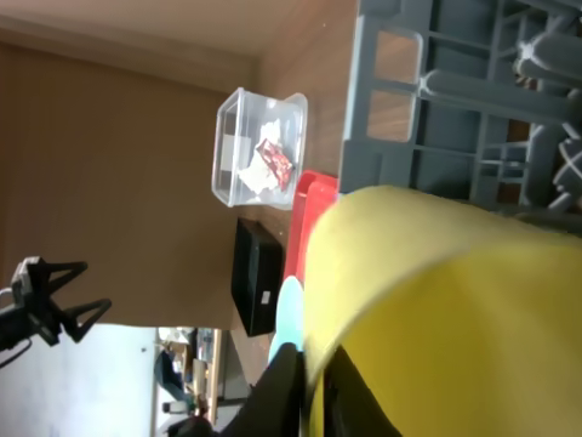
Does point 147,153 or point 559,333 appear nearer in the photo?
point 559,333

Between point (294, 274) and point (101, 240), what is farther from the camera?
point (101, 240)

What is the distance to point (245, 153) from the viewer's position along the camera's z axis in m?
0.592

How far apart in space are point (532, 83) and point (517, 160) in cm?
4.5

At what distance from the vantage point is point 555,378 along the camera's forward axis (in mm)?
115

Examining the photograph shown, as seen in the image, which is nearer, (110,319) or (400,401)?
(400,401)

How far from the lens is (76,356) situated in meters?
2.369

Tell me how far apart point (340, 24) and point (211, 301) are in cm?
85.1

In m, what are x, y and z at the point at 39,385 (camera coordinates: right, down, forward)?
(-1.443, 0.959, 2.321)

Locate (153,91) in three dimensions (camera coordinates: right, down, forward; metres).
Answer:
(-0.356, -0.329, 1.038)

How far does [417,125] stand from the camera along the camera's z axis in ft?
0.721

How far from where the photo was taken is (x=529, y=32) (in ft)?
0.671

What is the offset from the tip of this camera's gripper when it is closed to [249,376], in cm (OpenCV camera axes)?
(-9.8, 32.3, 79.8)

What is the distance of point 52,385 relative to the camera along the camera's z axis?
234.5 centimetres

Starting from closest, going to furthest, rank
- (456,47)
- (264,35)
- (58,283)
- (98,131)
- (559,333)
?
(559,333) → (456,47) → (58,283) → (264,35) → (98,131)

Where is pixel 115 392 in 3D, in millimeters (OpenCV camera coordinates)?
(-1073, 1070, 2461)

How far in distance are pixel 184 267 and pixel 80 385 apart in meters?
1.821

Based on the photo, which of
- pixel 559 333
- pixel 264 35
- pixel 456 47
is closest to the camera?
pixel 559 333

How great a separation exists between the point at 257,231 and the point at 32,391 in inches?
90.32

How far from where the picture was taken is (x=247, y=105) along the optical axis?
1.902 feet

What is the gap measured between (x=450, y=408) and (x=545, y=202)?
12.3 cm

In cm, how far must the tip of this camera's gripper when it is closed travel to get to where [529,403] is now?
7.7

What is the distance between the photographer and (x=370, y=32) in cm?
20.7

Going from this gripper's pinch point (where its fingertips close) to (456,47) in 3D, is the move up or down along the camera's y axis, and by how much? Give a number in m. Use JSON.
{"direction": "up", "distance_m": 0.133}

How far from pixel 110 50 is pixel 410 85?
0.957 metres

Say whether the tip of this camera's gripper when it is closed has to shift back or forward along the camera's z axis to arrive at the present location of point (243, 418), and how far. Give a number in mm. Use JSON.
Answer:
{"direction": "back", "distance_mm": 34}

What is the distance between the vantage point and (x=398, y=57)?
36.0cm
